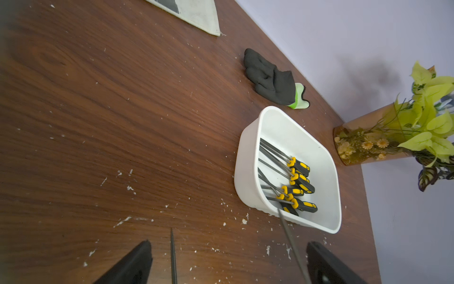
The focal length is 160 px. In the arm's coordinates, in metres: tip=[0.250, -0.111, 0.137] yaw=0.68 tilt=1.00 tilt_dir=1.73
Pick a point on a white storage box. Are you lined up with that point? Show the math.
White storage box: pixel (275, 127)
Going straight down, the gripper lands at: (163, 231)
Gap right in the image ≈ 0.174 m
Gap up in the image ≈ 0.164 m
Image right, in the arm's axes = (cos(yaw), sin(yaw)) = (cos(0.68), sin(0.68)) = (0.778, 0.629)
Image up, in the arm's axes = (-sin(yaw), cos(yaw)) = (-0.629, 0.778)
Move = gap right × image right + gap up × image up = 0.174 × (0.778, 0.629) + 0.164 × (-0.629, 0.778) = (0.032, 0.237) m
New position = tip + move = (0.250, -0.111) + (0.032, 0.237) = (0.282, 0.126) m
Length of the move = √(0.032² + 0.237²) = 0.239 m
Lined up (within 0.02 m)? 0.239 ≥ 0.02, so no
